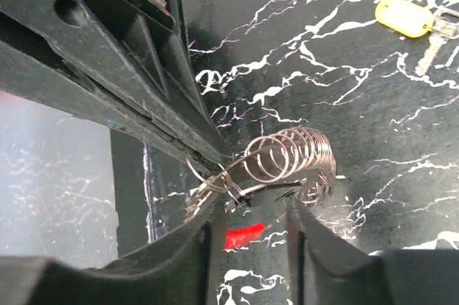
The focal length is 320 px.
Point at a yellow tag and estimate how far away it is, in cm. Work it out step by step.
Location: (406, 17)
Opposite edges: (378, 4), (430, 28)
Apparent span = √((430 - 378)² + (28 - 4)²) = 57 px
Real span ≈ 4.8 cm
Depth = focal length × real span / apparent span = 320 × 4.8 / 57 = 26.9 cm
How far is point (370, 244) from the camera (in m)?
0.247
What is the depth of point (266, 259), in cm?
28.3
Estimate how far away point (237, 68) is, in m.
0.322
